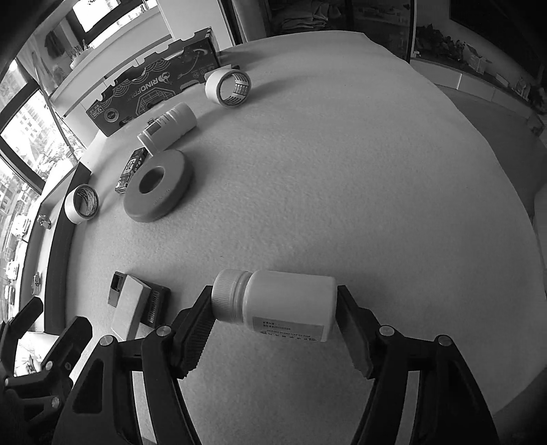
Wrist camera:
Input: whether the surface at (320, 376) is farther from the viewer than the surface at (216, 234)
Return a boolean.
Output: false
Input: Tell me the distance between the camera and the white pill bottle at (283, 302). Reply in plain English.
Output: Its depth is about 3.6 in.
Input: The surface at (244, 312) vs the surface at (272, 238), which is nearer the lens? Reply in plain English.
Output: the surface at (244, 312)
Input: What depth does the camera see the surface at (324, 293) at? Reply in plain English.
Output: About 3.6 in.
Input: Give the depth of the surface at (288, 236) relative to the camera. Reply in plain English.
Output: 5.8 in or so.
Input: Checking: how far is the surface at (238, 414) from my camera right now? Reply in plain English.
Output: I'd say 3.9 in.
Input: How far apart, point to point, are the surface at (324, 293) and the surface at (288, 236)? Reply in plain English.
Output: 2.5 in
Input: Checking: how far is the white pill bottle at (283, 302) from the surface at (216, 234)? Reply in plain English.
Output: My estimate is 3.5 in.
